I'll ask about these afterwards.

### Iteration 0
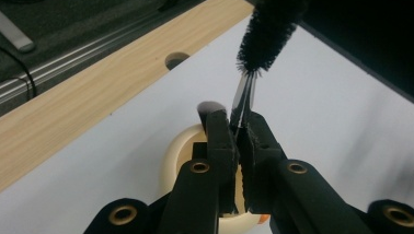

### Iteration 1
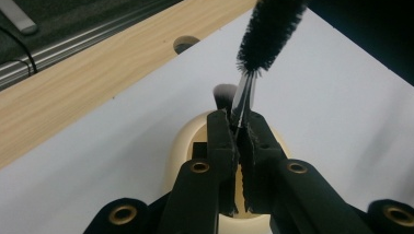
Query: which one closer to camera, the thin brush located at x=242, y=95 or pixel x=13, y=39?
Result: the thin brush located at x=242, y=95
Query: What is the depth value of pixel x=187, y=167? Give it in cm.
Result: 7.4 centimetres
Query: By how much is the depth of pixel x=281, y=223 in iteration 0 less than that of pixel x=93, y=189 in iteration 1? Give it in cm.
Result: 16.8 centimetres
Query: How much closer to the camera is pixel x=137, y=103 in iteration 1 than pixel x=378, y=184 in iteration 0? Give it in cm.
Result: 4.6 centimetres
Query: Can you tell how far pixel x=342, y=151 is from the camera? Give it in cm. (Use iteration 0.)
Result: 35.0 centimetres
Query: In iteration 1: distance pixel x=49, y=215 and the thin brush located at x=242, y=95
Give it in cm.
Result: 22.5 centimetres
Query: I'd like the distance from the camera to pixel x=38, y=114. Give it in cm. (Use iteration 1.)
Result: 28.3 centimetres
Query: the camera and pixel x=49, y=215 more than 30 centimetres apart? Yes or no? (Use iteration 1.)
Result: no
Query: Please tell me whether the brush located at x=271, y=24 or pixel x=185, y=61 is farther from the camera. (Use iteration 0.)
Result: pixel x=185, y=61
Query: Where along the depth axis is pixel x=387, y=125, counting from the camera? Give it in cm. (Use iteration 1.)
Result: 35.3 centimetres
